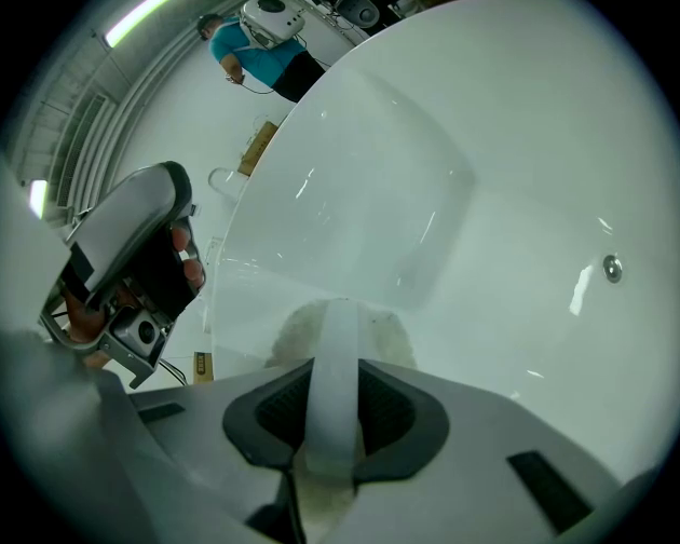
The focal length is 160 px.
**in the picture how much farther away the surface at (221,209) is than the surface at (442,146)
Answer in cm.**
The difference in camera distance, the surface at (221,209) minus the surface at (442,146), is 149.3cm.

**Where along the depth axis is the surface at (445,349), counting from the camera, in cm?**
The surface at (445,349) appears at a camera distance of 32.9cm.

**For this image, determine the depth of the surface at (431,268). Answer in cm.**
From the lens, the surface at (431,268) is about 40.1cm away.

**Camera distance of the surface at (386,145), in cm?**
The distance from the camera to the surface at (386,145) comes out to 35.6cm.

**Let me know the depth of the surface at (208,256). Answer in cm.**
The surface at (208,256) sits 168.9cm from the camera.

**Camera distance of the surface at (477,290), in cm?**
Looking through the camera, the surface at (477,290) is about 31.8cm away.

